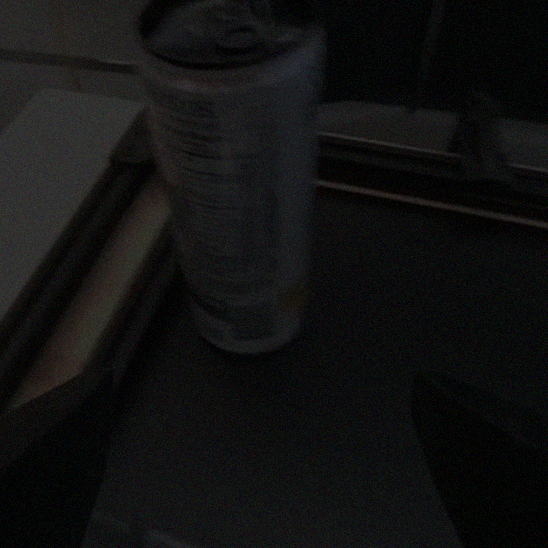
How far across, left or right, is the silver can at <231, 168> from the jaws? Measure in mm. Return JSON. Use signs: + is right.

{"right_mm": -5}

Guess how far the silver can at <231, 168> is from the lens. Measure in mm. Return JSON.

{"value_mm": 168}

